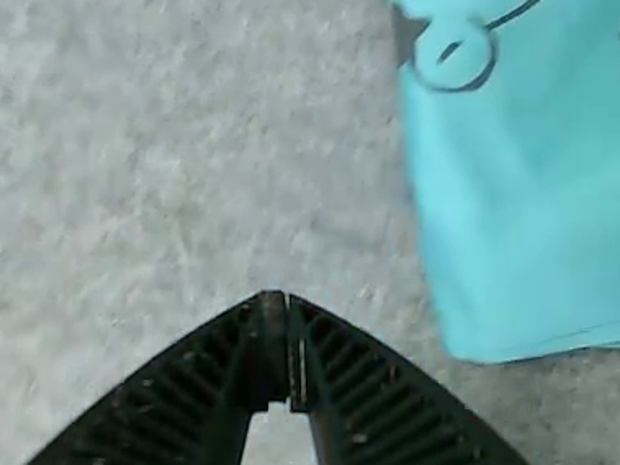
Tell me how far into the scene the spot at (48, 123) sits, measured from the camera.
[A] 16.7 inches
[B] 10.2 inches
[B]
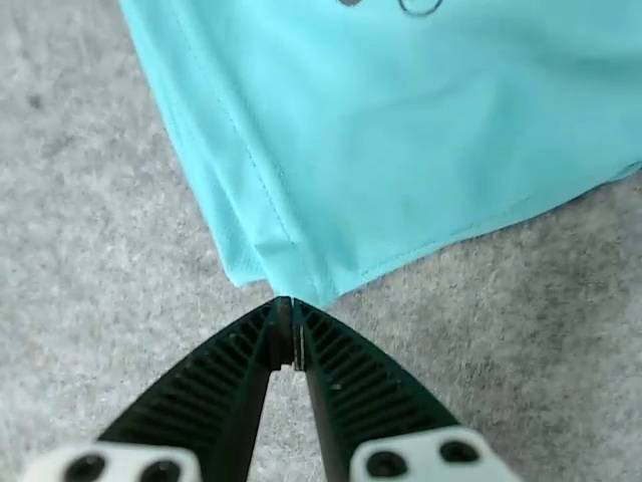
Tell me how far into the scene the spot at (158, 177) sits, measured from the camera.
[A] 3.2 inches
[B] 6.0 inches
[B]
